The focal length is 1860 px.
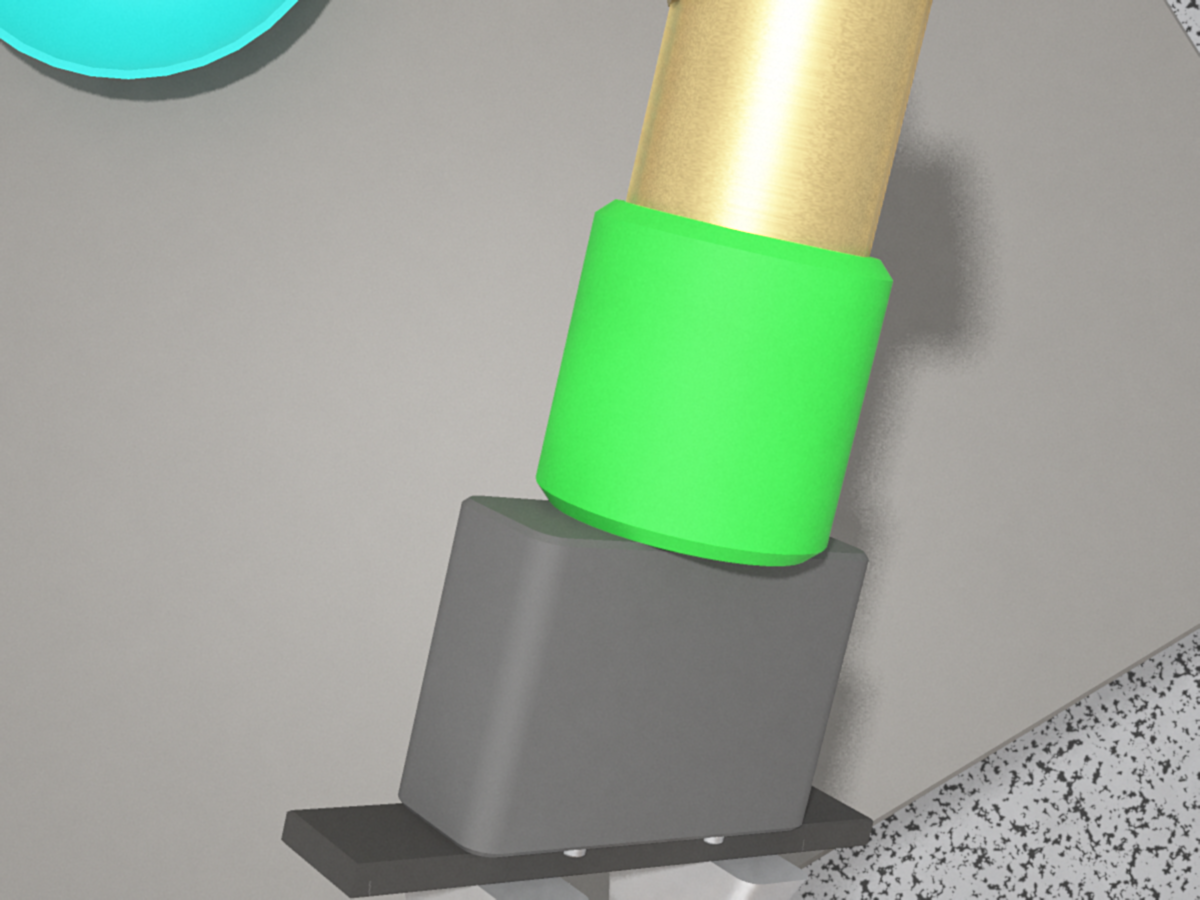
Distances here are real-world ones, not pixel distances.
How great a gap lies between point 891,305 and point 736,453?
0.40 metres

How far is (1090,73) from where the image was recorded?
2.298 ft

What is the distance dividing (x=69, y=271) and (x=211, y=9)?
0.365ft

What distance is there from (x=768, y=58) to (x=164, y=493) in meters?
0.44

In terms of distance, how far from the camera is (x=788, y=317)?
304 mm

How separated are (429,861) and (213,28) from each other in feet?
1.50

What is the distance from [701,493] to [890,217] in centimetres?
41.0

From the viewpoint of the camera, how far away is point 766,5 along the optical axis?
0.990ft

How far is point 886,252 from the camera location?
2.281 feet

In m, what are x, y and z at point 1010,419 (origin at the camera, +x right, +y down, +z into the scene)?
(0.153, -0.011, 0.690)

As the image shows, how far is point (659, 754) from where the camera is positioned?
32.8cm

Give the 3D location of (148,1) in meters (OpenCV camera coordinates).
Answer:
(-0.170, -0.169, 0.698)

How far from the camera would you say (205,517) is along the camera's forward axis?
2.255 ft

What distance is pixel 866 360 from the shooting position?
320 millimetres

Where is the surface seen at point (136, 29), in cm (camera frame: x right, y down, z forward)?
(-17.2, -15.6, 69.1)

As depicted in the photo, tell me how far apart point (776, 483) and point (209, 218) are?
17.07 inches

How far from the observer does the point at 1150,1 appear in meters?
0.70

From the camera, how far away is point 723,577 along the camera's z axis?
1.071 ft
